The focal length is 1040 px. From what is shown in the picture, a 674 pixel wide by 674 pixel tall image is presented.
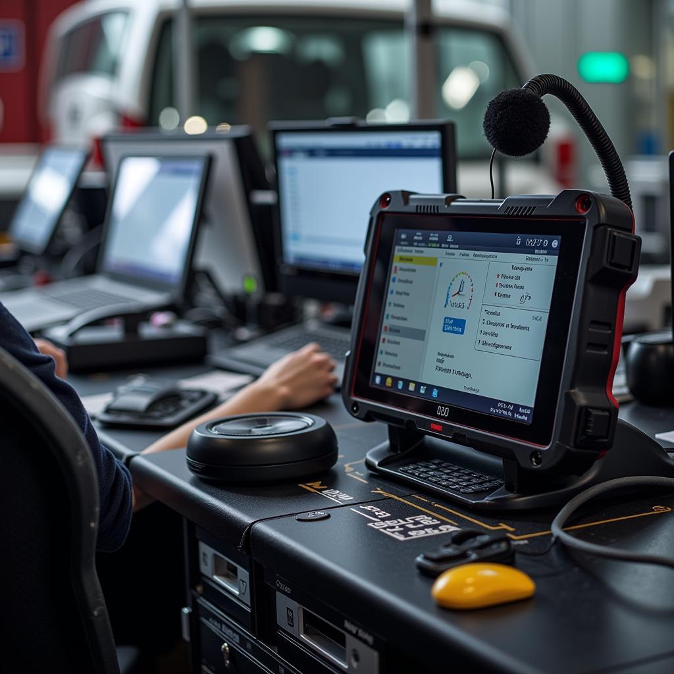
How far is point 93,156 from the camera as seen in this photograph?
3.83 m

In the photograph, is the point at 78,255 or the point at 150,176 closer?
the point at 150,176

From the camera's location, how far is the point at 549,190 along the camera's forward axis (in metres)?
4.74

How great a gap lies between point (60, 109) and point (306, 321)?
270 cm

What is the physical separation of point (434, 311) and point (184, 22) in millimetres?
2242

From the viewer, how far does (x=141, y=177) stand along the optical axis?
2326mm

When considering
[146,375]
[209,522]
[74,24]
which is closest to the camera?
[209,522]

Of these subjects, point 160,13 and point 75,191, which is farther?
point 160,13

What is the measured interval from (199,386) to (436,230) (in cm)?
74

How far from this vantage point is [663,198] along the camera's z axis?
2787mm

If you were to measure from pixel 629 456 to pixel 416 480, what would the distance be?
0.71 feet

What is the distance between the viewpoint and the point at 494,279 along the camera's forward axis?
1062 millimetres

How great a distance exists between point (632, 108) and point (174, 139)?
5491 millimetres

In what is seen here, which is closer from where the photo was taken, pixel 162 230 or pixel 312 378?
pixel 312 378

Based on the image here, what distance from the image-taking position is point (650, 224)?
3.33m

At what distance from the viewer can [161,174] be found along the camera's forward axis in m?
2.25

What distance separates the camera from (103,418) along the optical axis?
4.98 ft

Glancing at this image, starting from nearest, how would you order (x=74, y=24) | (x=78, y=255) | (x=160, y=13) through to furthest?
1. (x=78, y=255)
2. (x=160, y=13)
3. (x=74, y=24)

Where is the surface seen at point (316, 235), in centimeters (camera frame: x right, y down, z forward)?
(-4, -19, 195)

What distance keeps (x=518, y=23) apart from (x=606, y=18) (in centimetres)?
60

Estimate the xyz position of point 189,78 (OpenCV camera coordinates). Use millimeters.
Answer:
(-453, -792, 3201)

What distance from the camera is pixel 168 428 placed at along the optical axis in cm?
148

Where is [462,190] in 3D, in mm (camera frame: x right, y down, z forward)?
(492, -575, 4098)
